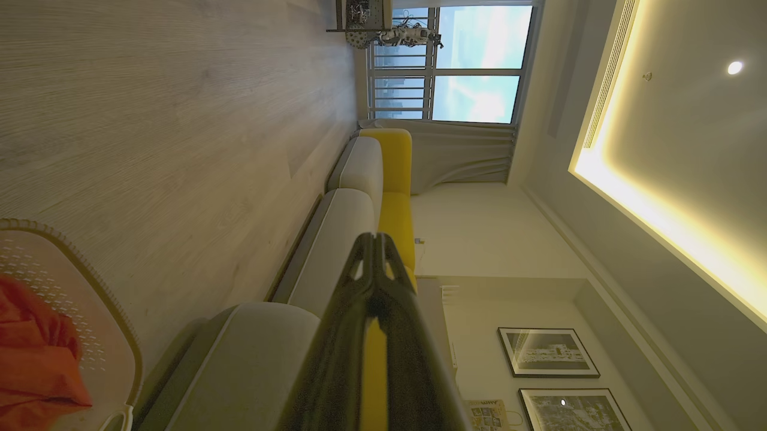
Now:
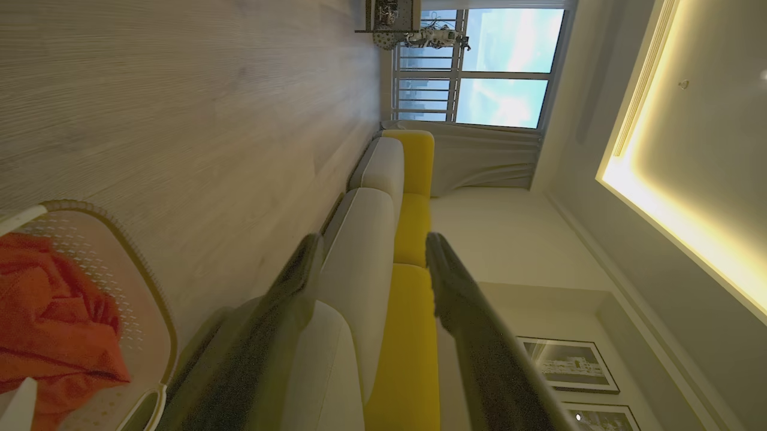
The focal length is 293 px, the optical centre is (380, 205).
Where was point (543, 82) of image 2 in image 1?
[515, 78]
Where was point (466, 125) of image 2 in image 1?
[442, 122]
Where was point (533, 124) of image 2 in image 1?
[507, 119]
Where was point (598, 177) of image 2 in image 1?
[571, 169]
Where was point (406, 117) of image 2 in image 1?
[384, 116]
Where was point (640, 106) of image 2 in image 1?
[608, 99]
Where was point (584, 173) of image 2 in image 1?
[557, 166]
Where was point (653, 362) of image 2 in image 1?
[629, 344]
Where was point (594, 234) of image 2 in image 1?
[569, 224]
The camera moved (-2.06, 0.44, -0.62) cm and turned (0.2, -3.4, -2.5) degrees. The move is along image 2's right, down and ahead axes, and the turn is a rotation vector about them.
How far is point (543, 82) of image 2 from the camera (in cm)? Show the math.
Same point in image 1: (515, 78)
Lens distortion: small
Without the rotation = (515, 78) rotated by (-0.2, 3.4, 2.5) degrees = (542, 82)
Parallax in x = 542 - 543 = -1 px, too small to triangulate
Estimated depth ≈ 362.1 cm
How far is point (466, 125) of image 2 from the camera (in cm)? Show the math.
Same point in image 1: (442, 122)
Lens distortion: small
Without the rotation = (442, 122) rotated by (-0.2, 3.4, 2.5) degrees = (464, 125)
Parallax in x = 464 - 466 = -2 px, too small to triangulate
Estimated depth ≈ 373.3 cm
